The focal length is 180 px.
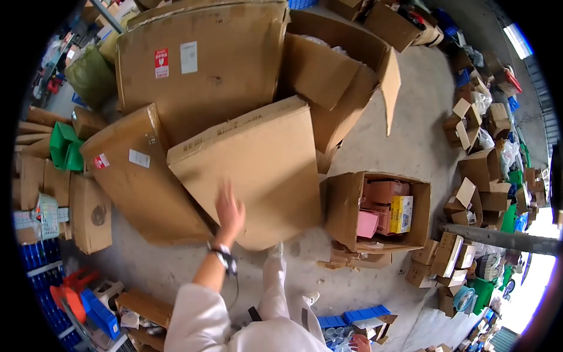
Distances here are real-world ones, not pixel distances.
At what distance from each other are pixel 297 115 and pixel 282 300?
736mm

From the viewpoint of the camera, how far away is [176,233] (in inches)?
40.04

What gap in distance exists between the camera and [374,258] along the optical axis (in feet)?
3.23

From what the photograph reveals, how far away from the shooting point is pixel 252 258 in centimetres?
117.5

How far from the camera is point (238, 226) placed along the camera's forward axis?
0.56 metres

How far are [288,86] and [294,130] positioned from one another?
0.17 meters

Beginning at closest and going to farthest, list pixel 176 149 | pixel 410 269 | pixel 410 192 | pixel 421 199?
pixel 176 149
pixel 421 199
pixel 410 192
pixel 410 269

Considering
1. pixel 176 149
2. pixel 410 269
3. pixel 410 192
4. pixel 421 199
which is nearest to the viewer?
pixel 176 149

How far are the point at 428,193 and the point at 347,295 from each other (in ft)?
3.24

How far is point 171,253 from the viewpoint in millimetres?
1051

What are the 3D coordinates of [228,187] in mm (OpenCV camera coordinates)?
(-174, 36, 583)

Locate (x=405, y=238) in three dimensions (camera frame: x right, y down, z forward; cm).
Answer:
(74.5, 37.4, 86.0)

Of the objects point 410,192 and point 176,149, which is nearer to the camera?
point 176,149

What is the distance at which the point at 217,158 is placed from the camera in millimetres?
624

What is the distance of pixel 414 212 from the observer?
0.82 metres

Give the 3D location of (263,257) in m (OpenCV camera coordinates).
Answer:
(-0.125, 0.558, 1.160)

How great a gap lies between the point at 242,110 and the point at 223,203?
0.36 metres

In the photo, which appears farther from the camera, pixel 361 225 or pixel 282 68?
pixel 361 225

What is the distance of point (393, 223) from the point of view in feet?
2.82

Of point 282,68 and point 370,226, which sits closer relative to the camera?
point 282,68

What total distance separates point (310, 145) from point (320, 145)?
7.5 centimetres

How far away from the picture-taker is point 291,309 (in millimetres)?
1128

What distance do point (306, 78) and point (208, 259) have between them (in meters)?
0.66
